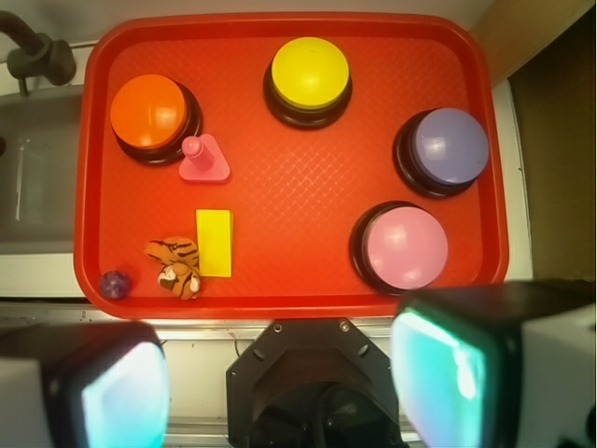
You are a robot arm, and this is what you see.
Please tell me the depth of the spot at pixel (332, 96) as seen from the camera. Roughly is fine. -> 27cm
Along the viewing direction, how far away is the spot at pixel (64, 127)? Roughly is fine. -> 30cm
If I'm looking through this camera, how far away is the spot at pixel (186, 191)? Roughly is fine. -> 30cm
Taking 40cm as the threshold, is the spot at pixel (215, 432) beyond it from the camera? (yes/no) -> no
